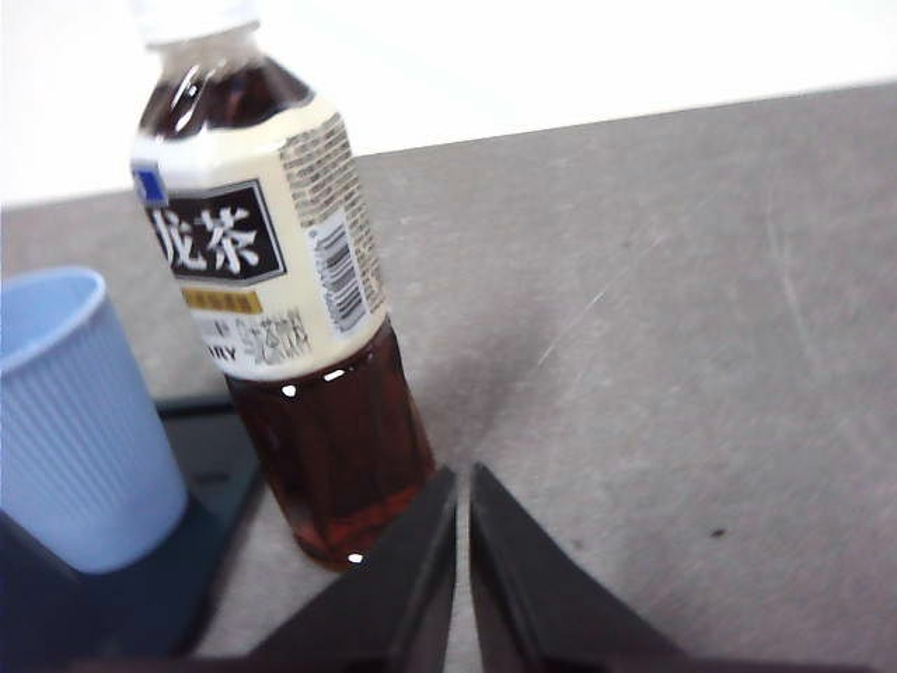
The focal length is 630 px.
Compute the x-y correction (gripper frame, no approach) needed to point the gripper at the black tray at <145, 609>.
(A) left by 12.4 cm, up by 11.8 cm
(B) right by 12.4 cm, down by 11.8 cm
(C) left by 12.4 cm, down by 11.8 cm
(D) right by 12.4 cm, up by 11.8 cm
C
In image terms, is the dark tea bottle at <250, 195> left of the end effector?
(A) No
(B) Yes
B
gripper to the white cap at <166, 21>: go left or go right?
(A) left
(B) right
A
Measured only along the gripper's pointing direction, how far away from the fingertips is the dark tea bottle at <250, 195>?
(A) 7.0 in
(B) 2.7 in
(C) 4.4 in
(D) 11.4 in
B
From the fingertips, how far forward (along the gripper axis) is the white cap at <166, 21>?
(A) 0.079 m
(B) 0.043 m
A
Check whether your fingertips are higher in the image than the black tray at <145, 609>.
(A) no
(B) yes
B
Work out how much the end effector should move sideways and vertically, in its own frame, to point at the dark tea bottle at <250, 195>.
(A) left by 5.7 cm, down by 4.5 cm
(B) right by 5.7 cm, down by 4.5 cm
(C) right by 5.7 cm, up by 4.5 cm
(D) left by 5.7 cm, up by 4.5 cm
D
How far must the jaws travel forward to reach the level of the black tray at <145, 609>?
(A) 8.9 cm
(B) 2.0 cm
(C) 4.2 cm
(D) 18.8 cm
A
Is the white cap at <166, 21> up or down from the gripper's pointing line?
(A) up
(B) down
A
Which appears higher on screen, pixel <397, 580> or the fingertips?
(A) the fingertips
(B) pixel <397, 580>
A
